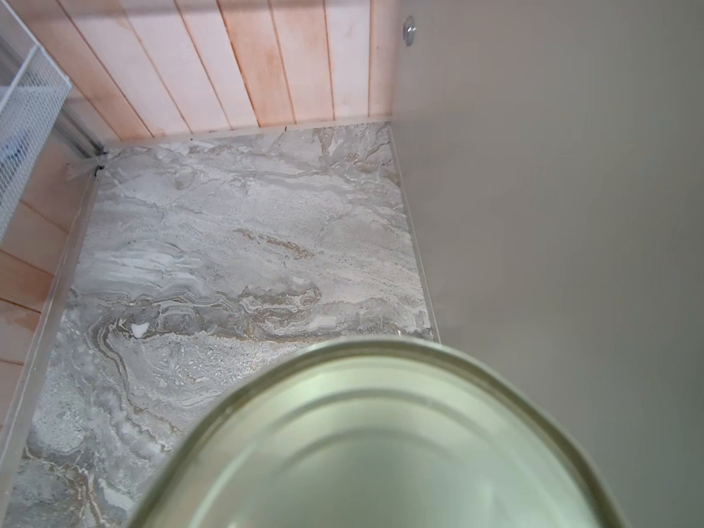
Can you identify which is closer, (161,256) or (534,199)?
(534,199)

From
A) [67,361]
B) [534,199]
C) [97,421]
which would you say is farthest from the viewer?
[67,361]

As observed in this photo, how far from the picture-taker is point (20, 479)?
0.319 meters

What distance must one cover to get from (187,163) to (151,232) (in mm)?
125

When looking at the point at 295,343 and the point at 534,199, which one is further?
the point at 295,343

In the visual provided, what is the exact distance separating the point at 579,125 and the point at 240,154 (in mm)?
488

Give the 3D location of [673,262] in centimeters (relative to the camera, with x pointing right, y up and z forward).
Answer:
(10.1, 0.1, 8.7)

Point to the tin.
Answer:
(379, 439)

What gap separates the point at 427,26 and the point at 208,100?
38.6 centimetres

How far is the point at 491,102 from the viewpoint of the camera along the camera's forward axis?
18.4 cm

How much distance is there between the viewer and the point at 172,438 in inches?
12.92

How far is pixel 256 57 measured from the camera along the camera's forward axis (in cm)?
46.5

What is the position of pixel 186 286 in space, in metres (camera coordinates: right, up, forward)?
(-0.219, -0.028, 0.406)

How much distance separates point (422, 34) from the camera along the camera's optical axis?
0.970 feet

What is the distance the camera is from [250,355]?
362 millimetres

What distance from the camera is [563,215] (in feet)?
0.435

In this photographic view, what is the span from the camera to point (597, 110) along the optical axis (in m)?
0.108

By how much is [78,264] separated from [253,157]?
277 millimetres
